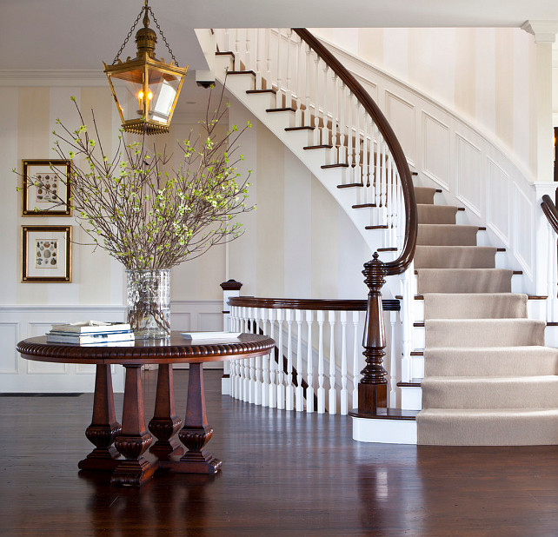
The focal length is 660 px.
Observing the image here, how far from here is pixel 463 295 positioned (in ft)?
16.9

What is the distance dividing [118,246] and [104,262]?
121 inches

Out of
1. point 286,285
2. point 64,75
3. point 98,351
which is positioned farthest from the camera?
point 286,285

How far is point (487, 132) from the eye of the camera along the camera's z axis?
20.8ft

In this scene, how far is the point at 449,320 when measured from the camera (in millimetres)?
4879

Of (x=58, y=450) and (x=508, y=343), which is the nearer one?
(x=58, y=450)

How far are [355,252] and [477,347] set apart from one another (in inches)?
95.2

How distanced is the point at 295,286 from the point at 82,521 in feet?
15.1

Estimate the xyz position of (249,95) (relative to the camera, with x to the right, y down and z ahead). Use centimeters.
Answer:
(-29, -170, 648)

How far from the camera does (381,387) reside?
4266mm

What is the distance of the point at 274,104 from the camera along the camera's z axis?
651 cm

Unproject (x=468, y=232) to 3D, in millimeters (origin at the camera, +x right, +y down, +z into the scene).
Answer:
(1772, -337, 6160)

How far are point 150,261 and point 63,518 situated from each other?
1234 mm

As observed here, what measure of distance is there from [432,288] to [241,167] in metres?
2.73

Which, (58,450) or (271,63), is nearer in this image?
(58,450)

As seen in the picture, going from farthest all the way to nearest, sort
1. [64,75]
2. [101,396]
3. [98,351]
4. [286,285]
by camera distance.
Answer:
[286,285] → [64,75] → [101,396] → [98,351]

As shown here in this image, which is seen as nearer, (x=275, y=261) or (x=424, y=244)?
(x=424, y=244)

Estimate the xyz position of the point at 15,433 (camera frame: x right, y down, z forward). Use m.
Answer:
(-1.75, 1.09, 4.37)

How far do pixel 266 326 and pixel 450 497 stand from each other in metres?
2.68

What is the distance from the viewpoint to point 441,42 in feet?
24.2

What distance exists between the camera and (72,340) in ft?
9.84

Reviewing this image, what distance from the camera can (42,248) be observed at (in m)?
6.08

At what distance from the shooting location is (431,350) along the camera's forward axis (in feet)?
14.8
